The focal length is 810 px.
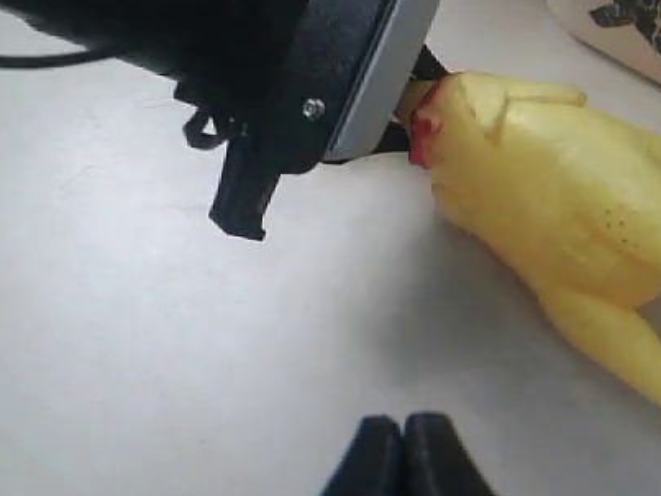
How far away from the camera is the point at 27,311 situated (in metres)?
0.467

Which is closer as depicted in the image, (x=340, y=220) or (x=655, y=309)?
(x=655, y=309)

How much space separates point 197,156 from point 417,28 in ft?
0.793

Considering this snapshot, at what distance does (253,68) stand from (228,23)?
0.052 feet

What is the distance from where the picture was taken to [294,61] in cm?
26.1

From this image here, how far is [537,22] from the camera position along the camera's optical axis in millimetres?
447

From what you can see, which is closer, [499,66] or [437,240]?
[437,240]

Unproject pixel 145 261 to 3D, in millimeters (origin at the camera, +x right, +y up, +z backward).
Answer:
(-101, -8, -457)

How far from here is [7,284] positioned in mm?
478

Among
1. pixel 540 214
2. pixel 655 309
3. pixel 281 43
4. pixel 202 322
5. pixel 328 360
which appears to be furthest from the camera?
pixel 202 322

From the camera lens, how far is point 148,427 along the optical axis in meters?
0.418

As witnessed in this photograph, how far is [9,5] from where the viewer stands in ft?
0.779

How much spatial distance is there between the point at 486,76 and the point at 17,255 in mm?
307

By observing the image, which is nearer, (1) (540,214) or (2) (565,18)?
(1) (540,214)

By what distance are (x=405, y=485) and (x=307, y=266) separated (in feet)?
1.095

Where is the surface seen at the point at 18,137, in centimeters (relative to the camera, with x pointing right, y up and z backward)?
(-19.0, 6.8, -52.0)

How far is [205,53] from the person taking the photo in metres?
0.272

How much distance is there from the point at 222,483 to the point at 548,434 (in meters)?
0.157

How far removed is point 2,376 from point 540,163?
1.049 ft

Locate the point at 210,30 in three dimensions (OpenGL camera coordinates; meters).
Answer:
(-0.038, 0.070, -0.268)

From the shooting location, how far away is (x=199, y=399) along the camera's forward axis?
0.415 meters

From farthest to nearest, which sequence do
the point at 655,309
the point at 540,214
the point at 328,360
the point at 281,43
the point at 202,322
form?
the point at 202,322
the point at 328,360
the point at 655,309
the point at 540,214
the point at 281,43

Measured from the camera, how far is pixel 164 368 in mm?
428
